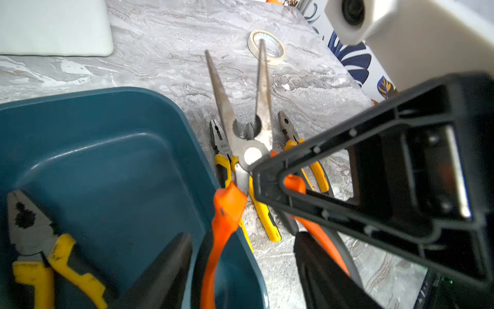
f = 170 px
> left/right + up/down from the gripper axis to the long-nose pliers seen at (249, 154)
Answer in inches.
0.1 inches to the right, 1.4 inches up.
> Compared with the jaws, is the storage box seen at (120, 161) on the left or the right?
Left.
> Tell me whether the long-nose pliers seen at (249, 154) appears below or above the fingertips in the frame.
Above.
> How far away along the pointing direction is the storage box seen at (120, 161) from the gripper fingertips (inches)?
4.0 inches.
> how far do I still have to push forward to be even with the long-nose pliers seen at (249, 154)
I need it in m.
0.027 meters.
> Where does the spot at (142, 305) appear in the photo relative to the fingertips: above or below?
Below.
